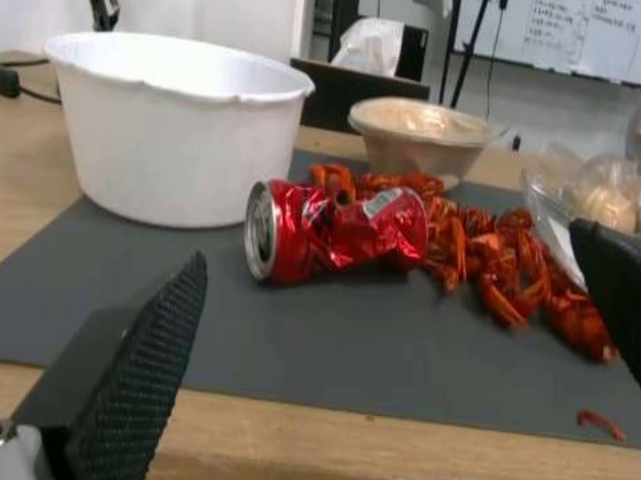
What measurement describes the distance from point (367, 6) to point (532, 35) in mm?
962

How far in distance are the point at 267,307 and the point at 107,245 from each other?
4.91 inches

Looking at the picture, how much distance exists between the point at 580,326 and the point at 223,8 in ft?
2.052

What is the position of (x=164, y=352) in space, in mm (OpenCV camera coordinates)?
(-34, 18, 99)

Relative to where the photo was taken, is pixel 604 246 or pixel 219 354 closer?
pixel 604 246

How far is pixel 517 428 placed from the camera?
0.229 metres

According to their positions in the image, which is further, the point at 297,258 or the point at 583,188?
the point at 583,188

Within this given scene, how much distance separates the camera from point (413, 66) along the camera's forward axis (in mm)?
2592

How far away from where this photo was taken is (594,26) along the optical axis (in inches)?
92.94

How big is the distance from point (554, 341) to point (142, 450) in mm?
294

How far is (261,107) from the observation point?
1.091ft

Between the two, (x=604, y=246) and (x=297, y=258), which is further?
(x=297, y=258)

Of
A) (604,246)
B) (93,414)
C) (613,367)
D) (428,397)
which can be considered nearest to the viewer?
(93,414)

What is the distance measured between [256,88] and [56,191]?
0.208m

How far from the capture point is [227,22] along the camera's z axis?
71.3cm

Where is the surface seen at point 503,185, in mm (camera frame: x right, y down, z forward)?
(264, -59, 609)

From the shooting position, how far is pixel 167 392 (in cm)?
10.1

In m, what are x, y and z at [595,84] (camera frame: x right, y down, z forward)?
(1.736, -0.737, 2.601)

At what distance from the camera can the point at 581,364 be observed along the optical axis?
28.5cm

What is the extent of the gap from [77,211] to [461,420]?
304 millimetres

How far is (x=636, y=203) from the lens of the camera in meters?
0.475

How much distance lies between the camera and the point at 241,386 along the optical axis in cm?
22.8

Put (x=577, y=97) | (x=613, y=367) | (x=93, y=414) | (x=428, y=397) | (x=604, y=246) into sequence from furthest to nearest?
(x=577, y=97) → (x=613, y=367) → (x=428, y=397) → (x=604, y=246) → (x=93, y=414)
